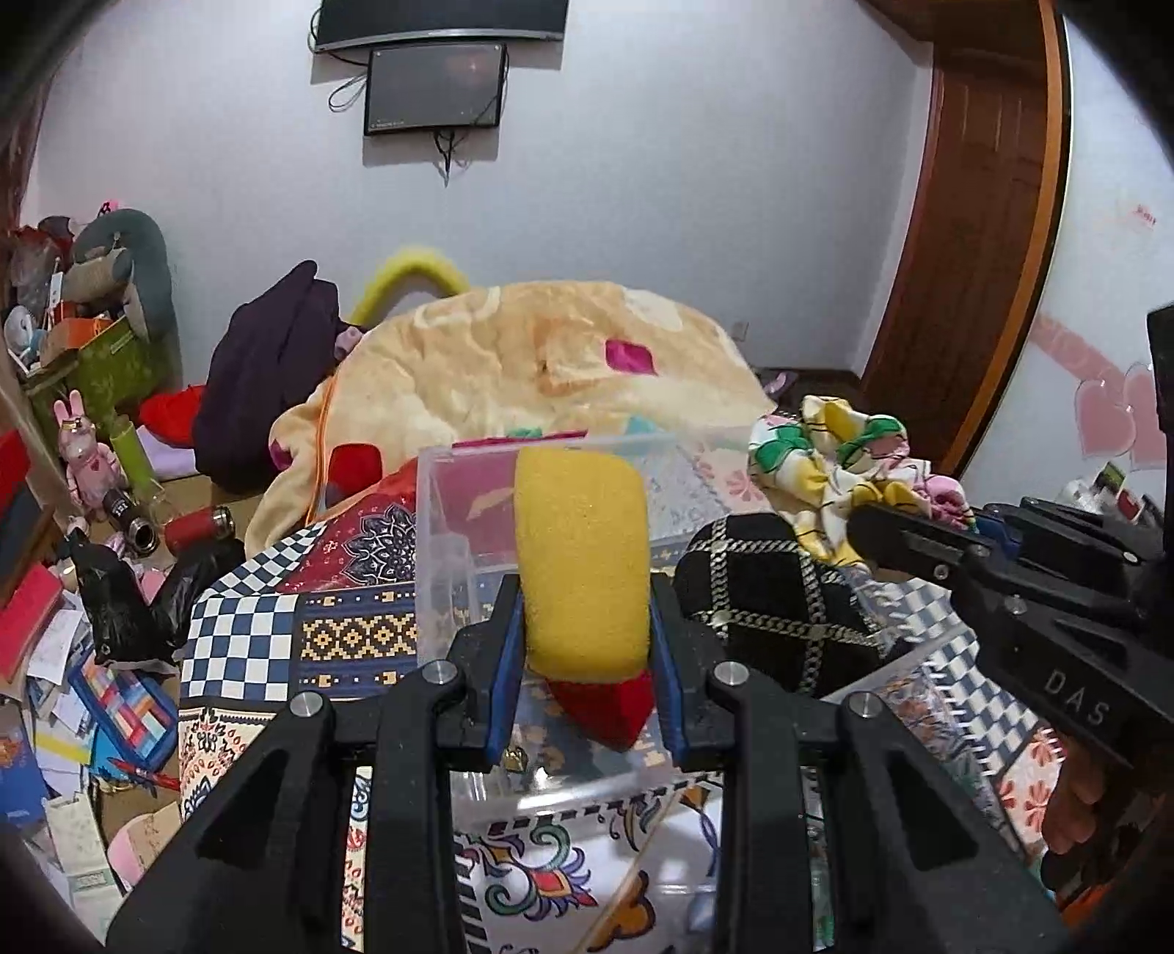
What's the minimum gripper opening that fits around the yellow sponge at pixel (581, 557)?
1) 6.3 cm
2) 3.3 cm
3) 12.1 cm
4) 23.3 cm
2)
What's the camera depth reading for the scrunchie at pixel (837, 461)?
1) 29.5 cm
2) 6.5 cm
3) 3.1 cm
4) 13.9 cm
4)
How far off is the beige blanket at pixel (541, 359) from whoever took this picture?
1) 67.6 cm
2) 40.7 cm
3) 186.5 cm
4) 112.3 cm
1)
What's the distance to the yellow sponge at pixel (581, 557) from the camera position?
1) 5.2 cm
2) 11.0 cm
3) 2.5 cm
2)
